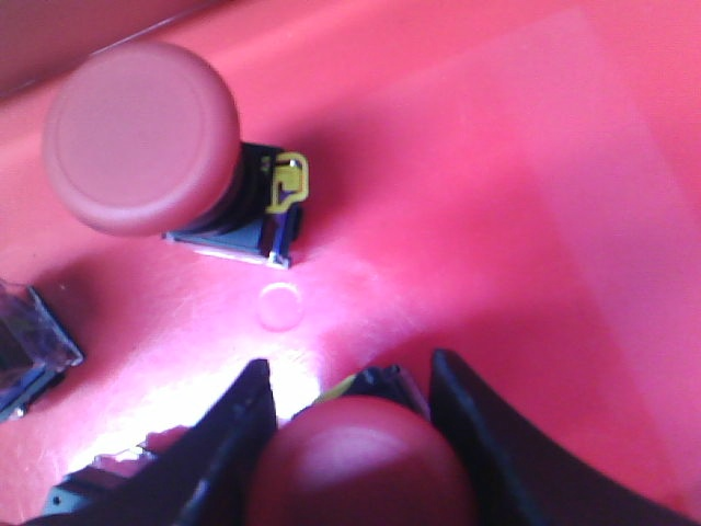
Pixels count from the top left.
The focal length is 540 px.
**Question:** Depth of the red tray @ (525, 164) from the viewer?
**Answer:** About 16.5 centimeters

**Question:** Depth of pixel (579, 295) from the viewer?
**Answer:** About 15.8 centimeters

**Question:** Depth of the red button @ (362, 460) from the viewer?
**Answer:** About 8.2 centimeters

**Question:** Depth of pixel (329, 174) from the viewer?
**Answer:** About 17.2 centimeters

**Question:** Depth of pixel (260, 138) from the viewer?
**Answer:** About 17.7 centimeters

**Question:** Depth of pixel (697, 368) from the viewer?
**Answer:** About 15.1 centimeters

